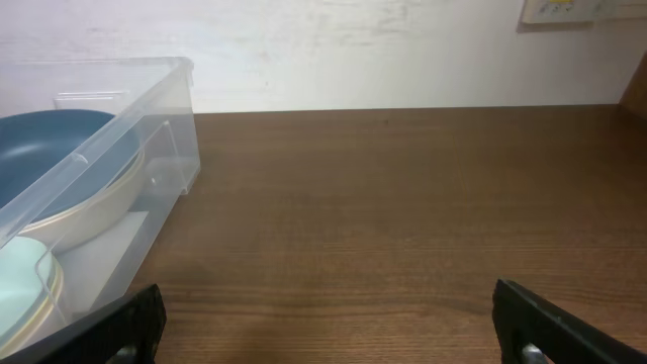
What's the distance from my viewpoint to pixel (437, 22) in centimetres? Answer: 52.0 centimetres
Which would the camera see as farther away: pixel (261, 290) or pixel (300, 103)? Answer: pixel (300, 103)
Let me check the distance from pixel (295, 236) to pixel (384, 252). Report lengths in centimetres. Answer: 8.9 centimetres
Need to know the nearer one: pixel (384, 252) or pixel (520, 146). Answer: pixel (384, 252)
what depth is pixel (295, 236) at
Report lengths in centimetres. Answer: 33.0 centimetres
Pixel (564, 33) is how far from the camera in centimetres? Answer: 52.9 centimetres
